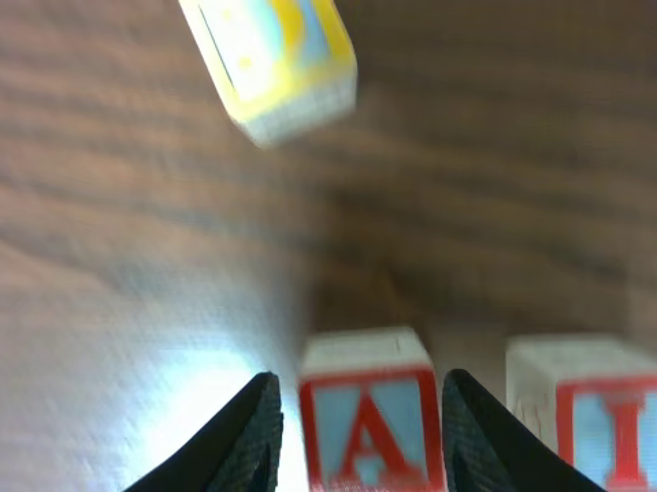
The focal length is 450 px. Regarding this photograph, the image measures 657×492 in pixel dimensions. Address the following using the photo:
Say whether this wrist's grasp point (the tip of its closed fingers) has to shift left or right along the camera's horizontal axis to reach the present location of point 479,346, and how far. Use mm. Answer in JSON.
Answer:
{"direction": "right", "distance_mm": 37}

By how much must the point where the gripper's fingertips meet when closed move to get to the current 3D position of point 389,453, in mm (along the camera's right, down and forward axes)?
(7, 10, -1)

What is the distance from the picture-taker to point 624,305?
0.396ft

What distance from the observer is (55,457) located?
0.130 meters

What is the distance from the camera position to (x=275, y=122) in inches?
4.33

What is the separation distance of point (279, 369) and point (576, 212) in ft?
0.311

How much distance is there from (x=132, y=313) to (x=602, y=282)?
13.3 centimetres

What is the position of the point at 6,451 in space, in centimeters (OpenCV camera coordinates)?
(-9.1, 5.8, 13.0)

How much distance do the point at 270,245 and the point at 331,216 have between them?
0.019 metres

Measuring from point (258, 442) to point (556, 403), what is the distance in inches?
2.47

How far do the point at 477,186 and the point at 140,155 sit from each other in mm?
94

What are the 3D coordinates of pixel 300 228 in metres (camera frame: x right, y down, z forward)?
(-0.008, -0.005, 0.125)

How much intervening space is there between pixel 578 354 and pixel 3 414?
158 millimetres

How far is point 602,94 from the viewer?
12.0cm

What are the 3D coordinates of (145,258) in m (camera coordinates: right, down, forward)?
(-0.051, 0.004, 0.127)

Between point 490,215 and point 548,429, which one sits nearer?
point 548,429

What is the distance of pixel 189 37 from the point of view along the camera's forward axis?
4.92 inches

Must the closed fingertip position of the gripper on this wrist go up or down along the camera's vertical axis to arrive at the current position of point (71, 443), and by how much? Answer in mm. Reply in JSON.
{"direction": "down", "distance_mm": 22}

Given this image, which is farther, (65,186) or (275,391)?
(65,186)

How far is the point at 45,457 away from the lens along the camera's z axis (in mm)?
130

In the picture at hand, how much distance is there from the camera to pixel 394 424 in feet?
0.306

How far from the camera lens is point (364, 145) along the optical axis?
0.123m

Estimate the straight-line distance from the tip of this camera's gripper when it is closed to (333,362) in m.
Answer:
0.012

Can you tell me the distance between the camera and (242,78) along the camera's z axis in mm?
94
